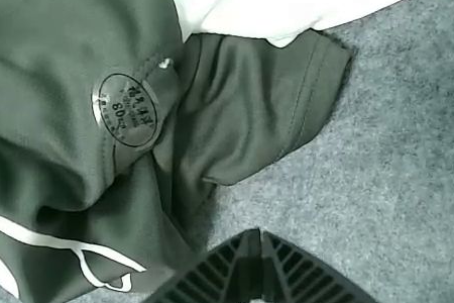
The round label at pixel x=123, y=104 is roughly 3.0cm across.
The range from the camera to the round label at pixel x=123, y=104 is 18.7cm.
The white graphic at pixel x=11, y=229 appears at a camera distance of 17.5cm.
